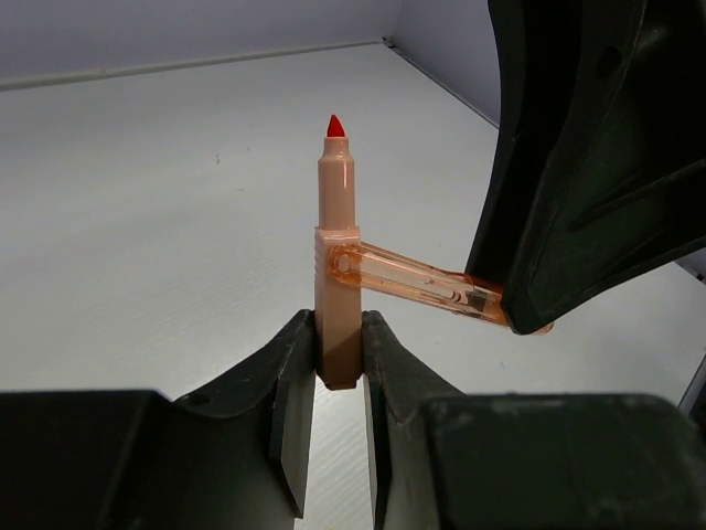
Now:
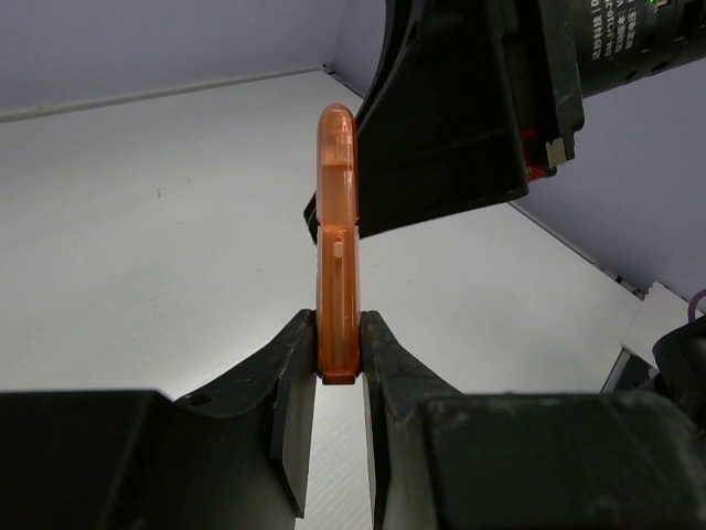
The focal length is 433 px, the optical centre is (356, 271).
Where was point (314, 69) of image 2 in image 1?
[374, 42]
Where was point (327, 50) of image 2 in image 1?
[388, 23]
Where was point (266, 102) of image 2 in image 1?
[325, 73]
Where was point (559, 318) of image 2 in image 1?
[636, 315]
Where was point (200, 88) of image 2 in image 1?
[259, 57]
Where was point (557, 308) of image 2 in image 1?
[633, 304]
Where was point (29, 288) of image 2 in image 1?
[89, 248]
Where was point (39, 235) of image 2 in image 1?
[100, 196]
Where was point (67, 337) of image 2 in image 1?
[126, 300]
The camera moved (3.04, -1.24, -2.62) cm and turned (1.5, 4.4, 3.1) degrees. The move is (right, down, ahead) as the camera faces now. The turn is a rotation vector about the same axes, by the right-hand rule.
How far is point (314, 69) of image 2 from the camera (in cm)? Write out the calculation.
In image 1: (374, 42)
Lens distortion: small
Without the rotation = (374, 42) rotated by (-1.5, -4.4, -3.1) degrees = (329, 56)
Shift in x = 329 − 314 = 15 px
Pixels from centre = 329 − 356 = -27 px
Depth = (focal length × move right − pixels from centre × move ahead) ÷ shift = (433 × 3.04 − (-27) × (-2.62)) ÷ 15 = (1316.32 − 70.74) ÷ 15 = 1245.58 ÷ 15 = 83.0 cm
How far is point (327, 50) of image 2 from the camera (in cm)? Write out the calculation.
In image 1: (388, 23)
Lens distortion: small
Without the rotation = (388, 23) rotated by (-1.5, -4.4, -3.1) degrees = (342, 38)
Shift in x = 342 − 327 = 15 px
Pixels from centre = 342 − 356 = -14 px
Depth = (focal length × move right − pixels from centre × move ahead) ÷ shift = (433 × 3.04 − (-14) × (-2.62)) ÷ 15 = (1316.32 − 36.68) ÷ 15 = 1279.64 ÷ 15 = 85.3 cm
